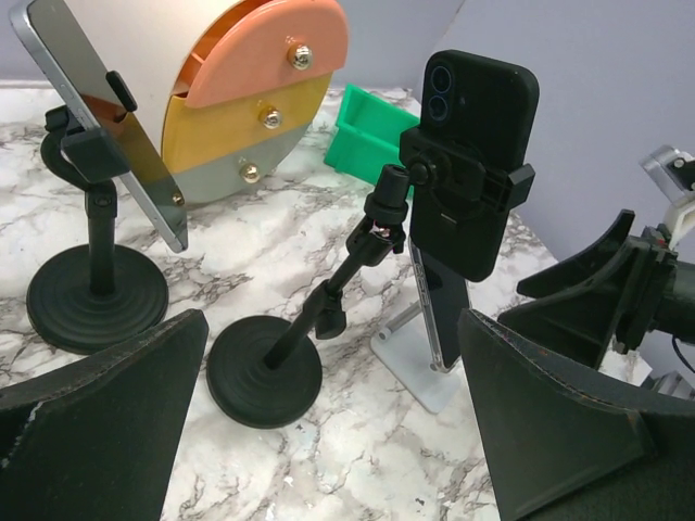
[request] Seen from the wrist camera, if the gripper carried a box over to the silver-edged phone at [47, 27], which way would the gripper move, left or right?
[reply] left
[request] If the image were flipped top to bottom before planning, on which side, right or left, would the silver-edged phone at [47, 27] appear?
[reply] left
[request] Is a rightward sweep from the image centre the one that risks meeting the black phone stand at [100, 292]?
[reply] no
